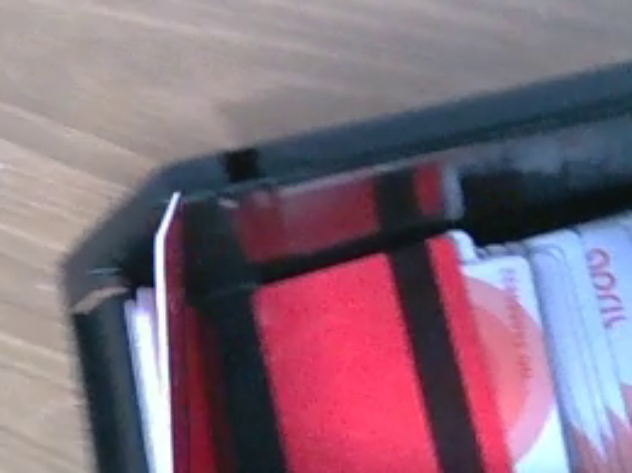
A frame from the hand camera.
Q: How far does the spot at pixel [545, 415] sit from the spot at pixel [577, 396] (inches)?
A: 0.3 inches
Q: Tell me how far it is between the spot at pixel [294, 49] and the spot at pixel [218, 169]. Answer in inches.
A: 3.9 inches
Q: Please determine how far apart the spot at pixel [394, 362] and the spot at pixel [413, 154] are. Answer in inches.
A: 2.6 inches
